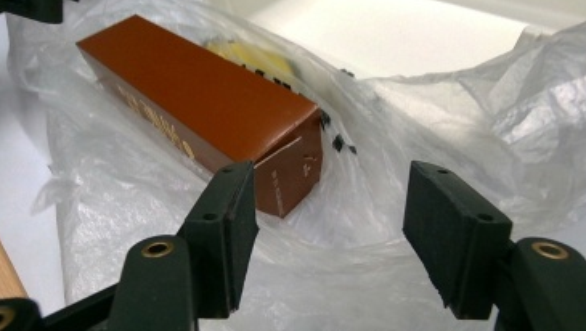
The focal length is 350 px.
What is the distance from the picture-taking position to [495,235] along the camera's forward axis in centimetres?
7.1

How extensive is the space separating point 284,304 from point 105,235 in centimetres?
11.7

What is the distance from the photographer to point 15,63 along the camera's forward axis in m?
0.335

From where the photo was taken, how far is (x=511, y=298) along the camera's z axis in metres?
0.068

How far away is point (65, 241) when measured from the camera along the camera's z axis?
207 mm

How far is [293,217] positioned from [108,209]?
115 millimetres

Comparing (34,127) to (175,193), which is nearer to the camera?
(175,193)

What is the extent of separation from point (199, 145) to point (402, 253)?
114 millimetres

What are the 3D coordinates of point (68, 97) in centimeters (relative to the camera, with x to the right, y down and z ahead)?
(-18.1, -5.5, 28.6)

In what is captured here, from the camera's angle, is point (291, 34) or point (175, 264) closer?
point (175, 264)

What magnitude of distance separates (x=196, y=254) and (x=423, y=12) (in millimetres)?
316

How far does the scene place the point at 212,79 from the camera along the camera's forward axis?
0.195m

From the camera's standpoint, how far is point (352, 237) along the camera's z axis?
181 millimetres

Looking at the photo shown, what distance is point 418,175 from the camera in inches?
3.76

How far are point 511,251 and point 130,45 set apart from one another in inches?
9.60

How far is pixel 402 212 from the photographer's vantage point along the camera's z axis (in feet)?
0.608

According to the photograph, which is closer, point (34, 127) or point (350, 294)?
point (350, 294)

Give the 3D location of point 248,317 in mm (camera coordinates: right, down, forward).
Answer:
(-21, 71, 162)

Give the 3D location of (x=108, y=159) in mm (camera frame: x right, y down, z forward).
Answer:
(-125, -4, 239)

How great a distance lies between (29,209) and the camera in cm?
22.9

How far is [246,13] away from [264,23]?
0.067 feet

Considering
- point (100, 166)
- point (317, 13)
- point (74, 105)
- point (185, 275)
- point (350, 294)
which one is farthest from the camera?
point (317, 13)

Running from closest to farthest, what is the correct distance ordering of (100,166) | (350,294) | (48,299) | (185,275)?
(185,275)
(350,294)
(48,299)
(100,166)
